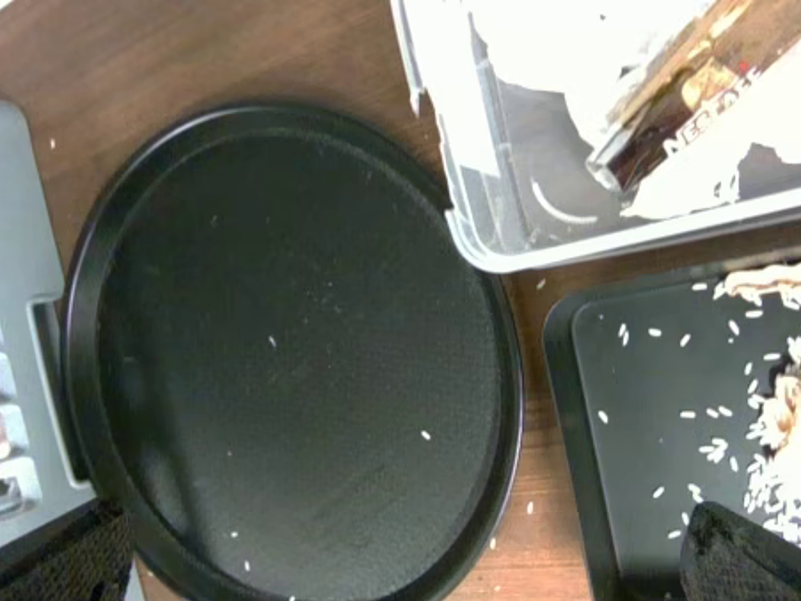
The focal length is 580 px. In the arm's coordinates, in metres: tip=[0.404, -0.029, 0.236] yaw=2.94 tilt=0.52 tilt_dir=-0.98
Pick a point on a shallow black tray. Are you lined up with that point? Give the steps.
Shallow black tray: pixel (643, 381)
Where the gripper would land: (570, 355)
Gap right in the picture ~ 0.037 m
Gap up in the picture ~ -0.012 m
Picture right, in the arm's axes = (cos(yaw), sin(yaw)) = (cos(2.94), sin(2.94)) = (-0.980, 0.200)
Picture up, in the arm's axes = (-sin(yaw), cos(yaw)) = (-0.200, -0.980)
Move = gap right * picture right + gap up * picture up = 0.037 * (-0.980, 0.200) + (-0.012) * (-0.200, -0.980) = (-0.034, 0.019) m
New position = tip + move = (0.404, -0.029) + (-0.034, 0.019) = (0.370, -0.010) m
Distance to move = sqrt((-0.034)**2 + 0.019**2) = 0.039 m
Lined up (within 0.02 m)? 0.039 >= 0.02, so no
